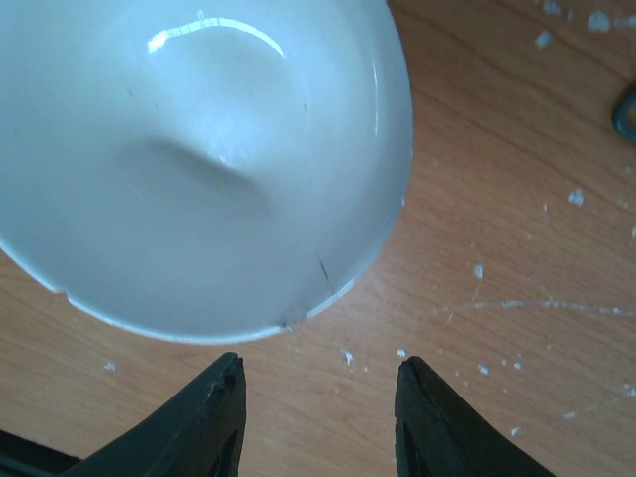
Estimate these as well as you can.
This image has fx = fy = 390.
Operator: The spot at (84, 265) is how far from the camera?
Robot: about 116 millimetres
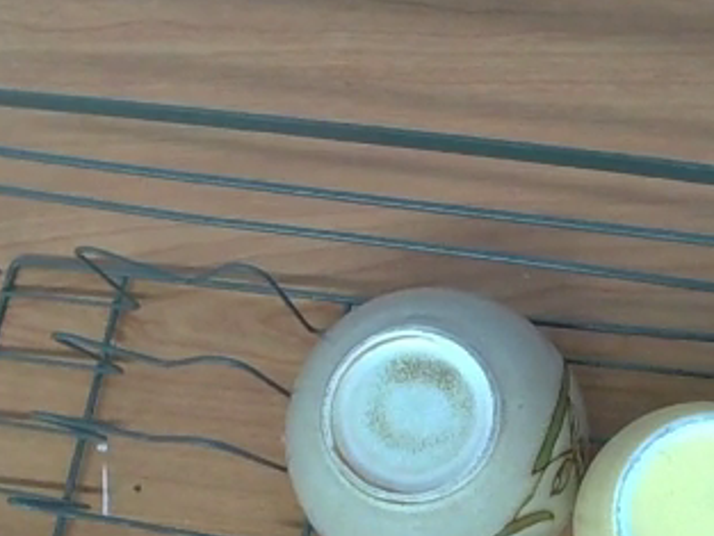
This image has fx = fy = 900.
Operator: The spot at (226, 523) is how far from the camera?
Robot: about 370 millimetres
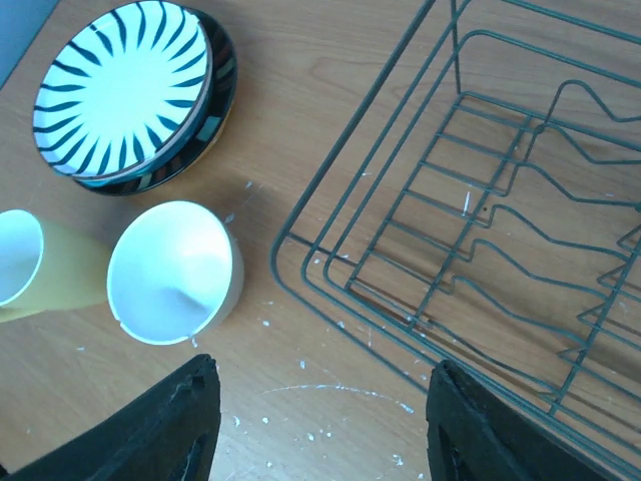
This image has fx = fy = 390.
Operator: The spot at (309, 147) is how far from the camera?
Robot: about 380 millimetres
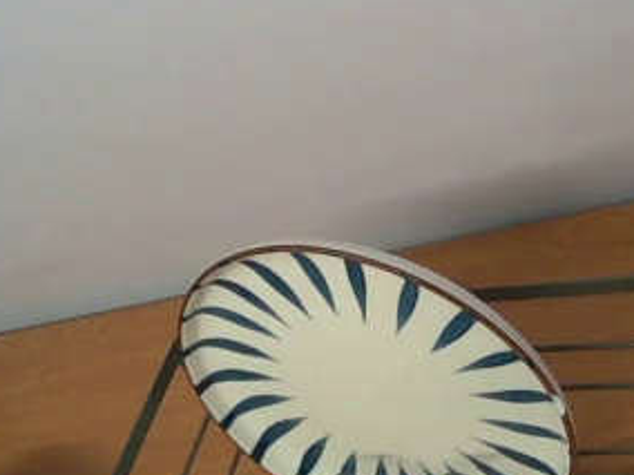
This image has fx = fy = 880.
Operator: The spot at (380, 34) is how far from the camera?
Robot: about 506 millimetres
